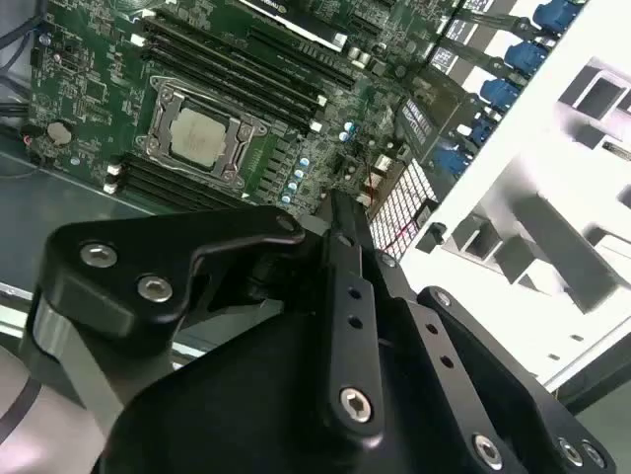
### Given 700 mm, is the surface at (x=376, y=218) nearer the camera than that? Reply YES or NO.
YES

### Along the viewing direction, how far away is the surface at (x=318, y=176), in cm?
Roughly 35.9 cm

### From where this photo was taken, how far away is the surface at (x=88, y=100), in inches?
Roughly 13.0 in

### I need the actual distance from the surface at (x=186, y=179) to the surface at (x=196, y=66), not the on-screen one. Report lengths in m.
Roughly 0.101 m

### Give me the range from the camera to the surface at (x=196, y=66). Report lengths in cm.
Roughly 31.1 cm

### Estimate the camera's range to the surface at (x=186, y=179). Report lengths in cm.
Roughly 36.4 cm

